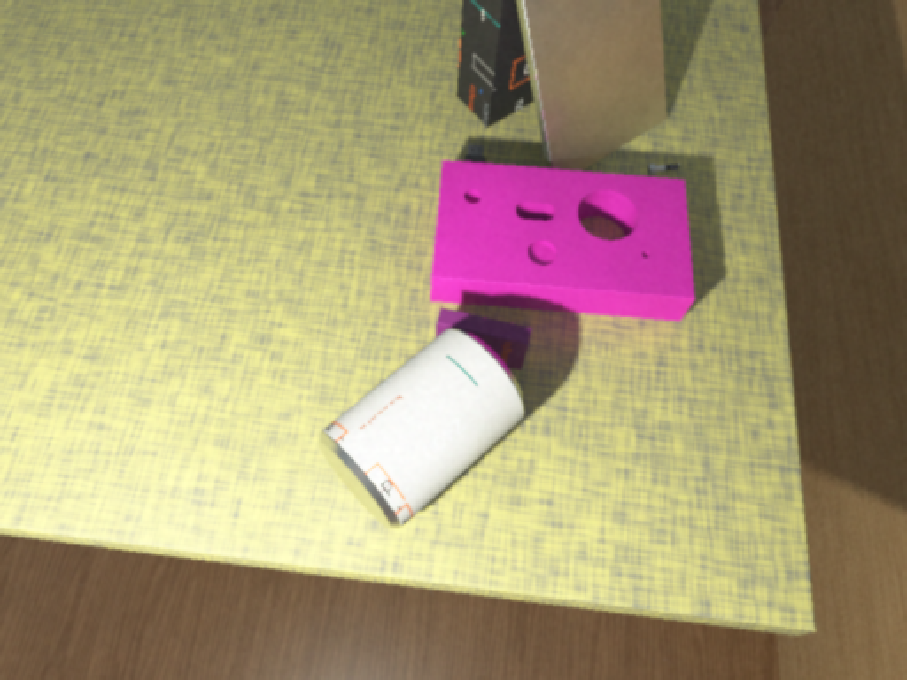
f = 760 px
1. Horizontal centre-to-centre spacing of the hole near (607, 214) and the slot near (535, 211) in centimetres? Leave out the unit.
5
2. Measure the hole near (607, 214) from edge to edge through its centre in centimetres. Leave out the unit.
4
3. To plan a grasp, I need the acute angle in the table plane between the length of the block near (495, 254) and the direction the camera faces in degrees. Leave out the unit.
89
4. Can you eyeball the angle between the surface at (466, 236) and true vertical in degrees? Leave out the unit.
90
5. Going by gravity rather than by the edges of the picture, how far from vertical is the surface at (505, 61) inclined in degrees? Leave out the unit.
0
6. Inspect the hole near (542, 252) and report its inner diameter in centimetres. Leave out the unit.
2
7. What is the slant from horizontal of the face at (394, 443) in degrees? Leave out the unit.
10
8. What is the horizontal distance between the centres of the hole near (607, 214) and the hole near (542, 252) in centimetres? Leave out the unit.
6
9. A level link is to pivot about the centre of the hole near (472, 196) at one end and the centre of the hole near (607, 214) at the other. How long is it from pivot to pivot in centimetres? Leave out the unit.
10
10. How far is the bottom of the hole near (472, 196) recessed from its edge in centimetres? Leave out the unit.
1
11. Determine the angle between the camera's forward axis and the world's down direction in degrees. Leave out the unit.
26
